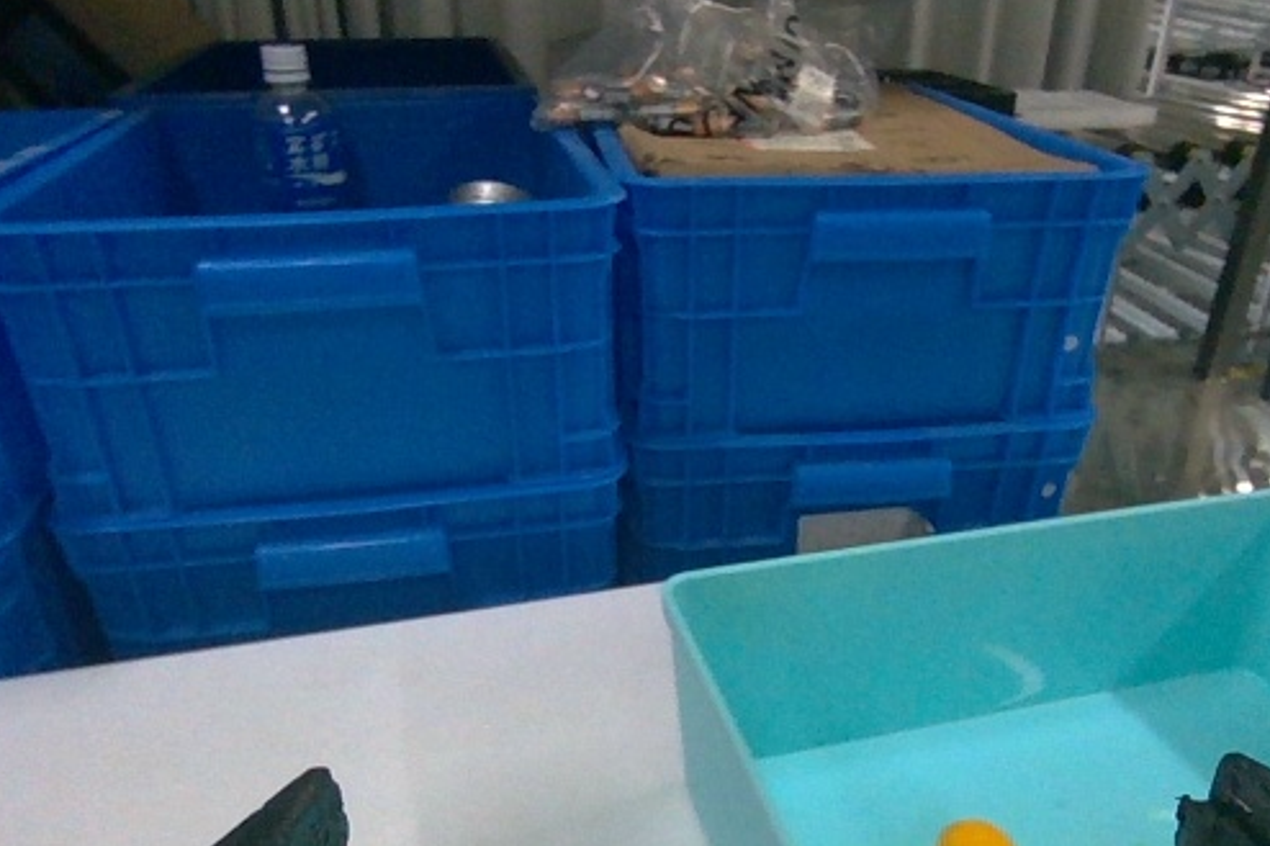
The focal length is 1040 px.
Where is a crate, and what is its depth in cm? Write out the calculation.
Location: (227, 353)
Endpoints: (5, 322), (608, 276)
Size in pixels = sqrt((608 - 5)^2 + (322 - 276)^2) = 605 px
Real size: about 29.2 cm
Distance = focal length * real size / size in pixels = 1040 * 29.2 / 605 = 50.2 cm
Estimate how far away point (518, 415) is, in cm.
57.7
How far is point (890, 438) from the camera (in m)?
0.67
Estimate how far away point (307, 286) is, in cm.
50.0
